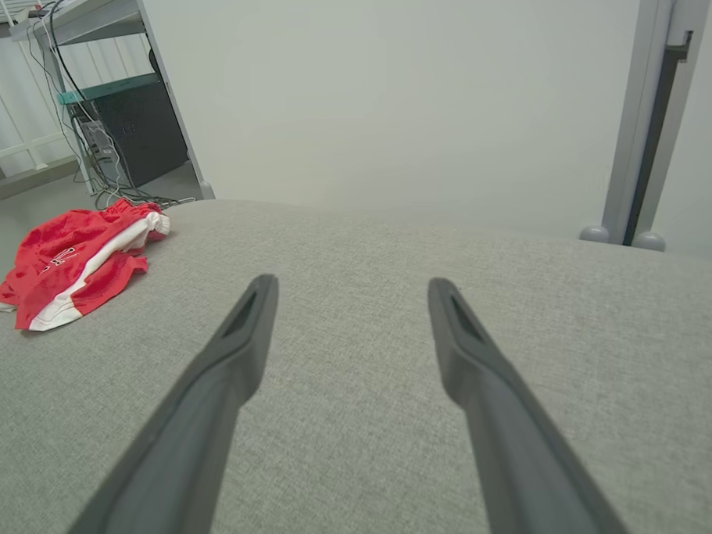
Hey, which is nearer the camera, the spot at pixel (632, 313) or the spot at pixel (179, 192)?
spot at pixel (632, 313)
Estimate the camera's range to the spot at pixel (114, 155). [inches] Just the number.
70.6
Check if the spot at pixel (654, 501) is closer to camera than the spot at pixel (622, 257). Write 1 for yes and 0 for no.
1
